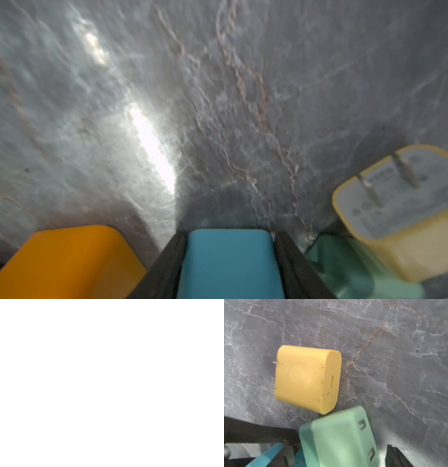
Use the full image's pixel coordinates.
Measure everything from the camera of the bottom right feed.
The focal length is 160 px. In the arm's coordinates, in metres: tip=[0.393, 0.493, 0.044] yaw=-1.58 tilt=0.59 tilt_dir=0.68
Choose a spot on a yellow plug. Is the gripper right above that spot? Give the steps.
Yellow plug: at (307, 379)
Spot straight below the gripper: (349, 443)
Offset right in the picture: about -0.020 m
Offset up in the picture: about 0.045 m
Picture right, in the arm's axes = (cos(yaw), sin(yaw)) = (cos(-1.58), sin(-1.58)) = (-0.009, -1.000)
Picture up, in the arm's axes = (-sin(yaw), cos(yaw)) = (1.000, -0.009)
Move = offset right * picture right + offset up * picture up = -0.020 * (-0.009, -1.000) + 0.045 * (1.000, -0.009) = (0.045, 0.020) m
Goal = tip + move = (0.393, 0.493) + (0.045, 0.020) = (0.438, 0.513) m
Distance to move = sqrt(0.045^2 + 0.020^2) = 0.049 m
Lined up (within 0.02 m)? 0.049 >= 0.02, so no
